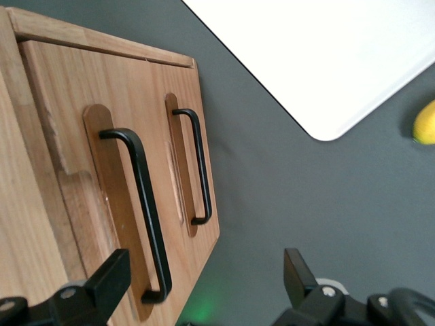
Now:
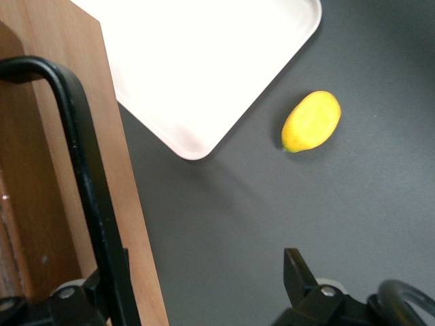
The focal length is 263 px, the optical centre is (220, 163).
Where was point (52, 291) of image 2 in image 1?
on the gripper
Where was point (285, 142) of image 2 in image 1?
[418, 134]
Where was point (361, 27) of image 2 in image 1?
out of view
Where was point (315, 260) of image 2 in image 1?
[416, 237]
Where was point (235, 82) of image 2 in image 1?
[376, 74]
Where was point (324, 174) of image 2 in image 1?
out of view
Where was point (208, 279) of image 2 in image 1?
[314, 239]
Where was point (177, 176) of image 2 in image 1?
[302, 153]
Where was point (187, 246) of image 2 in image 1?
[300, 211]
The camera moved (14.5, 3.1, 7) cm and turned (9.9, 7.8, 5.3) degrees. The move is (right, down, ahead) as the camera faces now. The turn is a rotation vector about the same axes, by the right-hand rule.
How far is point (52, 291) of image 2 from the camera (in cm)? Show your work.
Same point in image 1: it moves with the camera, so can't triangulate
Depth by eye ≈ 11.8 cm
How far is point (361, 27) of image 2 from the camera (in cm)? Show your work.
Same point in image 1: out of view, so can't triangulate
Depth by eye ≈ 33.4 cm
